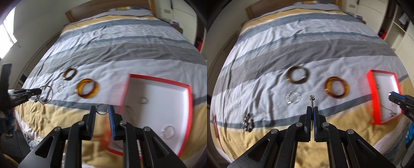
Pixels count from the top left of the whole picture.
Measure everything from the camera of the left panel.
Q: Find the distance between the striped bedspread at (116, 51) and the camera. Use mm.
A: 345 millimeters.
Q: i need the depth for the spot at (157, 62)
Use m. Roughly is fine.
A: 0.24 meters.
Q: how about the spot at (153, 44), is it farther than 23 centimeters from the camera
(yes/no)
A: Yes.
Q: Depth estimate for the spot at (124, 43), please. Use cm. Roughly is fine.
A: 37 centimeters.
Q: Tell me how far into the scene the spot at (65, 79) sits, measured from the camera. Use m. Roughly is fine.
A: 0.34 meters.
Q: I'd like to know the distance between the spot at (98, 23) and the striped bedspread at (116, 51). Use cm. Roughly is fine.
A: 85 centimeters.
